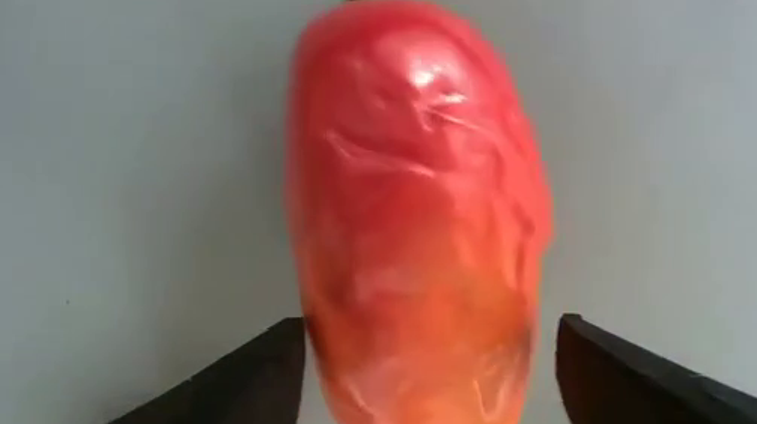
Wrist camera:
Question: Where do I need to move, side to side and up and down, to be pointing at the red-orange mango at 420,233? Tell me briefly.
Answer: Move 0.2 inches left and 1.0 inches up to align with the red-orange mango at 420,233.

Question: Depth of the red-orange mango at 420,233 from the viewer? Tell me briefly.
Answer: Depth: 3.8 inches.

